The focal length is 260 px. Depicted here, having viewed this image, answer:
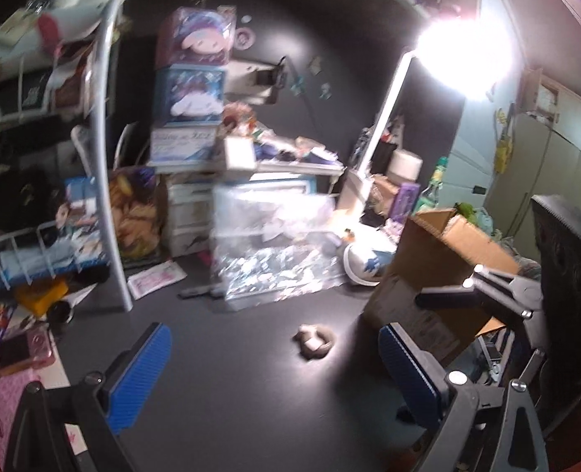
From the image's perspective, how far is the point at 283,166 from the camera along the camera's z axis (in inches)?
15.79

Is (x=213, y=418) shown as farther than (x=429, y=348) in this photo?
No

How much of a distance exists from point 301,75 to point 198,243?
0.434 meters

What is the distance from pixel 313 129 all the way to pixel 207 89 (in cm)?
34.8

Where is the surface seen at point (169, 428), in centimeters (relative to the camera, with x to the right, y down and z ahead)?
(-11.4, 18.5, 17.1)

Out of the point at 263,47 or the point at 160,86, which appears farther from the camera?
the point at 263,47

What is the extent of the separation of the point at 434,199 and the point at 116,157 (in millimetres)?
665

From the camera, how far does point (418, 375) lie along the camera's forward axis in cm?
7.1

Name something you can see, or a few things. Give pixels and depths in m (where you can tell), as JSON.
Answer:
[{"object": "crinkled clear plastic bag", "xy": [272, 236]}, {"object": "cardboard box", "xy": [434, 269], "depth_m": 0.250}, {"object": "white wire rack", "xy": [102, 136]}, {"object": "desk lamp", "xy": [383, 111], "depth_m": 0.464}, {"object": "dark desk", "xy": [243, 405], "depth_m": 0.216}]

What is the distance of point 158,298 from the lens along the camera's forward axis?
30.6 centimetres

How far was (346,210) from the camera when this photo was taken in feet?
1.914

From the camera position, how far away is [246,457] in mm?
167

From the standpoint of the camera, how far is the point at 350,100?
599mm

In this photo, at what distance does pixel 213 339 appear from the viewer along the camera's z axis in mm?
278

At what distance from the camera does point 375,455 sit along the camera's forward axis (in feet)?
0.601

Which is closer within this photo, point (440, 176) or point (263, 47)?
point (263, 47)

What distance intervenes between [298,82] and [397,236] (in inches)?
16.96

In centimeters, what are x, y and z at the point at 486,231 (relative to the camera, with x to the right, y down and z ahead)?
(177.7, -7.5, 179.5)
